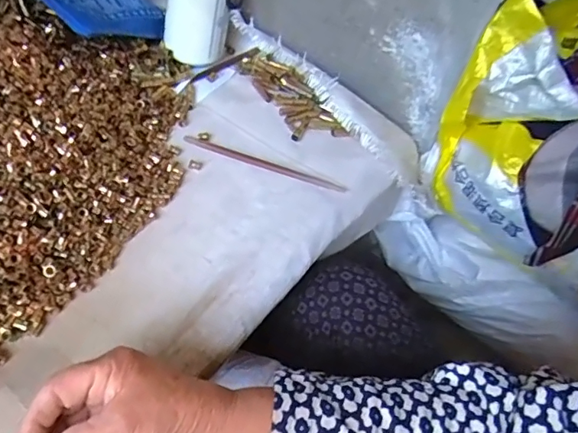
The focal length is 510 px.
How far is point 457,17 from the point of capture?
0.512m

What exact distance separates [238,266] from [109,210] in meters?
0.131

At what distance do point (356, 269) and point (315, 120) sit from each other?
0.190 meters

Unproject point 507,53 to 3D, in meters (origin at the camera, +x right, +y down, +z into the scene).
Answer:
(0.201, -0.151, 0.498)

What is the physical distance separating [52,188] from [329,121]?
12.02 inches

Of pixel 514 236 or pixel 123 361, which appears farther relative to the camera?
pixel 514 236

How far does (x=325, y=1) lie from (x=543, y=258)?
0.334m

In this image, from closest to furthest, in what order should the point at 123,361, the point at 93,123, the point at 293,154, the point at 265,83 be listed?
the point at 123,361 → the point at 93,123 → the point at 293,154 → the point at 265,83

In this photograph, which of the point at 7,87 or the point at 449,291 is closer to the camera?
the point at 7,87

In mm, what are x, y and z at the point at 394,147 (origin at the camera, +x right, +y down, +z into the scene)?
(112, -74, 566)

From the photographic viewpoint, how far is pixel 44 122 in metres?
0.438

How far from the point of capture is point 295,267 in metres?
0.460

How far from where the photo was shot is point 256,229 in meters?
0.477

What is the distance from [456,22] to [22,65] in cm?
41.0

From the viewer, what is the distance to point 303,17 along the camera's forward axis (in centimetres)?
57.3

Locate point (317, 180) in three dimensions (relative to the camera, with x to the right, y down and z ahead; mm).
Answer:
(28, -37, 526)

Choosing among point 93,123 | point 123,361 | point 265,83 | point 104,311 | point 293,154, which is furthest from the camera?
point 265,83

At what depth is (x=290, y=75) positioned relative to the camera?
0.615 meters

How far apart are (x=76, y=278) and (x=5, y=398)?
105mm

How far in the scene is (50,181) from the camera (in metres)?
0.433

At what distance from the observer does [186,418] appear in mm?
294

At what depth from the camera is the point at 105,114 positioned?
491 millimetres
